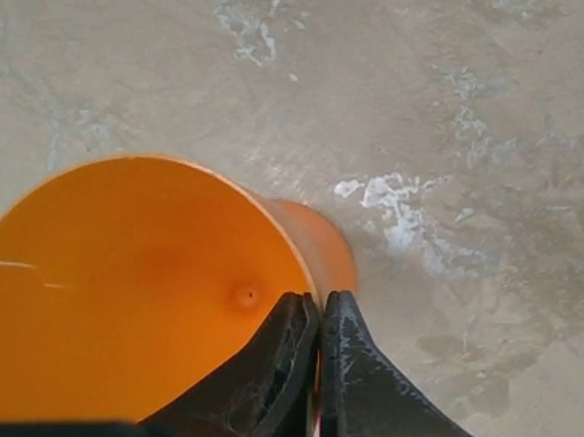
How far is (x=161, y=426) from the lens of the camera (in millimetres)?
78

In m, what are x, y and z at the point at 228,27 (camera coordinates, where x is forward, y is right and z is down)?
(0.317, -0.029, -0.090)

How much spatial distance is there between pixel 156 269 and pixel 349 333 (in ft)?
0.32

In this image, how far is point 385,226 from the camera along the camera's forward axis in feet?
0.99

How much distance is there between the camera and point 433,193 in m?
0.30

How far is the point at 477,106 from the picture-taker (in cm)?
29.8

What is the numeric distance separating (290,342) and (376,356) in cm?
1.5

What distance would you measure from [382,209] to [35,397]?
0.17 m

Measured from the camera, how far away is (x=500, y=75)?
0.30m

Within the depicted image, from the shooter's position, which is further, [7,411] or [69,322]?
[69,322]

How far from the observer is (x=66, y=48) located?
330mm

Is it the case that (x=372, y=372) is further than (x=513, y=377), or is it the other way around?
(x=513, y=377)

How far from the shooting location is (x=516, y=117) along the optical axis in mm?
295

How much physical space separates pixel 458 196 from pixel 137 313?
0.528ft

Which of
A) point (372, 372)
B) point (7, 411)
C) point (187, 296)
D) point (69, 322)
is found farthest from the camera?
point (187, 296)

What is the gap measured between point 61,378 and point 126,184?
5.3 cm

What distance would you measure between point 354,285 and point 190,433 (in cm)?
22.9

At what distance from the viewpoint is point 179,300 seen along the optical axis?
205 millimetres

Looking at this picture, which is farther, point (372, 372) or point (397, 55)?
point (397, 55)

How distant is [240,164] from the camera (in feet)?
1.03

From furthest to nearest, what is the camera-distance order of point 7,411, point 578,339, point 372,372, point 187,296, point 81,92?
point 81,92, point 578,339, point 187,296, point 7,411, point 372,372

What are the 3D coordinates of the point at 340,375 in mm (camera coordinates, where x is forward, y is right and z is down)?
(94, 7, 22)

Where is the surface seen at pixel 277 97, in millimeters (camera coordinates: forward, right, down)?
(312, -6, -57)
